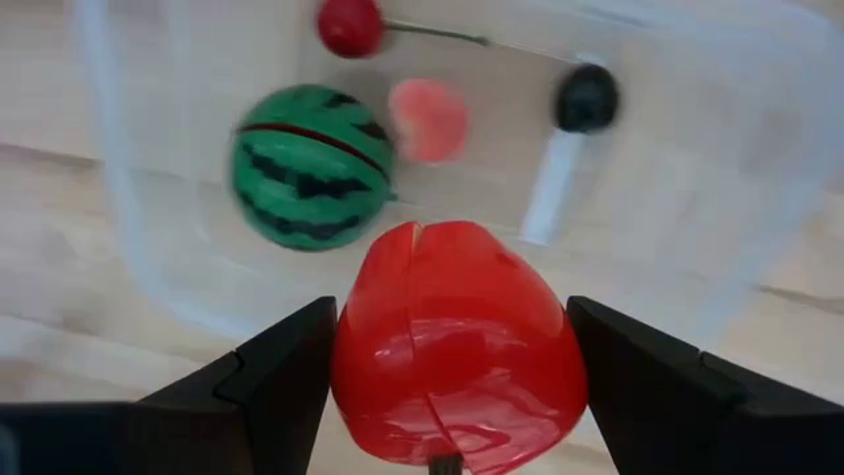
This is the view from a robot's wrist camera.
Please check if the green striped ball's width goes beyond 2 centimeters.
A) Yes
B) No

A

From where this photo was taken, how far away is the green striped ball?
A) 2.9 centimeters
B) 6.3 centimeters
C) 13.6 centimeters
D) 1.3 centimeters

C

